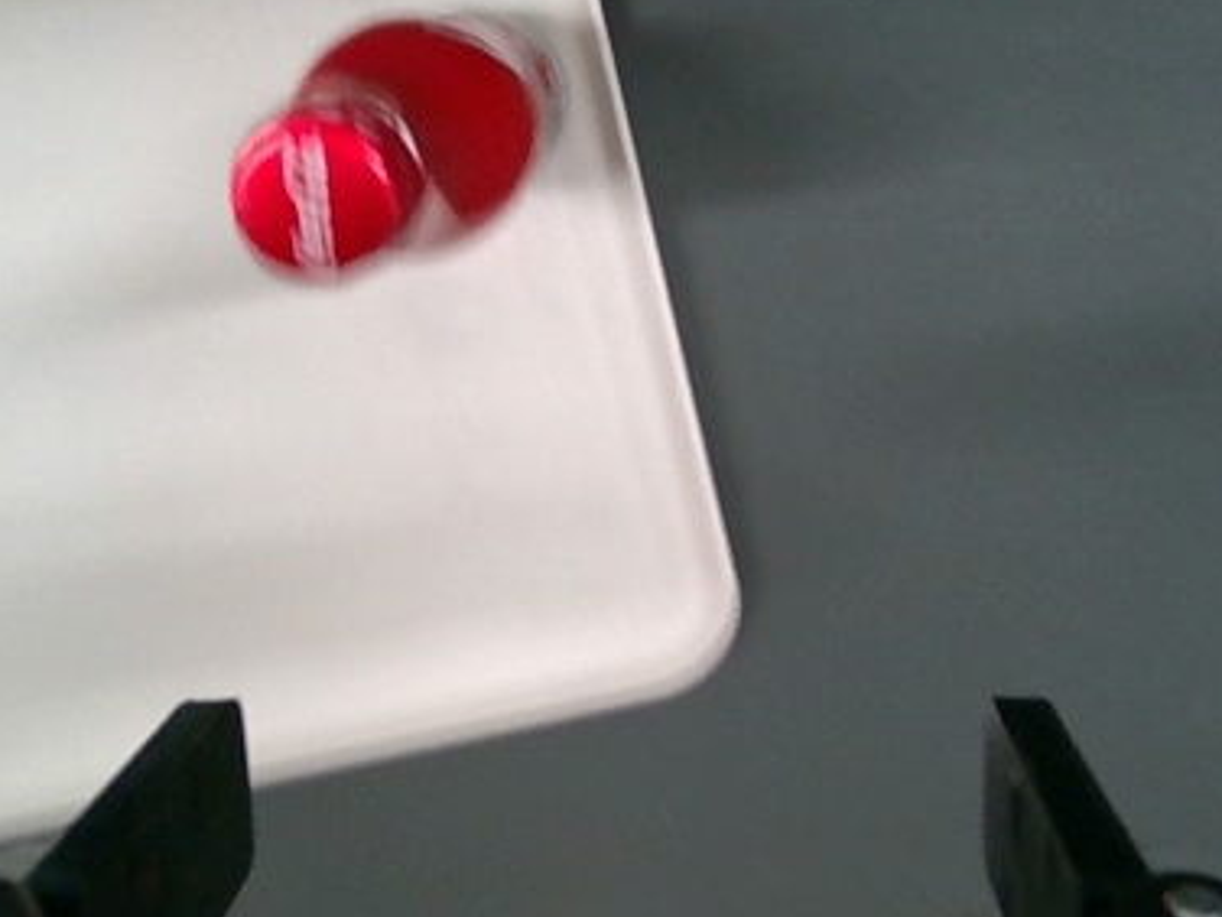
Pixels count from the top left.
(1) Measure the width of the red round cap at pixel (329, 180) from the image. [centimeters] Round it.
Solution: 3 centimeters
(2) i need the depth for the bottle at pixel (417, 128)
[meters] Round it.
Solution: 0.21 meters
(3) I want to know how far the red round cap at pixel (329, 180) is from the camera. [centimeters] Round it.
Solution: 20 centimeters
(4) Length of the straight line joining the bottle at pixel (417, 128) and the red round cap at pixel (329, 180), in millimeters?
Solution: 21 millimeters
